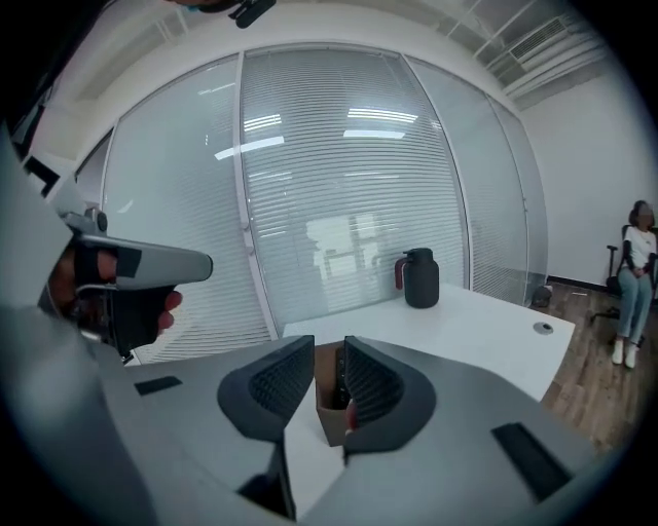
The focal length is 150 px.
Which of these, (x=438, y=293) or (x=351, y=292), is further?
(x=351, y=292)

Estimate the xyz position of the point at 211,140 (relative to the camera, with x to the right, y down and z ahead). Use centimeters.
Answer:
(-53.0, -54.5, 48.7)

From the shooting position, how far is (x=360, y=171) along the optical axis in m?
0.59

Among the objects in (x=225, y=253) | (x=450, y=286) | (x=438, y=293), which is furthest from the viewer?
(x=450, y=286)

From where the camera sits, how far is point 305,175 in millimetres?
569

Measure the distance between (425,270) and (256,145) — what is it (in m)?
0.82

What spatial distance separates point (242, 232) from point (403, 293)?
735 millimetres

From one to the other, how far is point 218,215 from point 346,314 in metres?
0.66

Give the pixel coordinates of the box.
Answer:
(327, 411)

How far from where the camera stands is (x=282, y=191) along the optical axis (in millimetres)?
566

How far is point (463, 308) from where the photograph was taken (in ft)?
1.40

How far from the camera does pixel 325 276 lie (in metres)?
0.62

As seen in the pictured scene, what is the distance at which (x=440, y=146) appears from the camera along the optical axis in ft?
2.04

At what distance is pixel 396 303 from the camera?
23.57 inches

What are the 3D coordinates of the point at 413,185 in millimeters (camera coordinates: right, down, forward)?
(390, -352, 625)

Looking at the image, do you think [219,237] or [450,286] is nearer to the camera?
[219,237]

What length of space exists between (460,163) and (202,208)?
4.282ft

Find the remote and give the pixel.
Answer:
(338,386)

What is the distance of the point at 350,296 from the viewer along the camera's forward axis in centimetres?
63.9
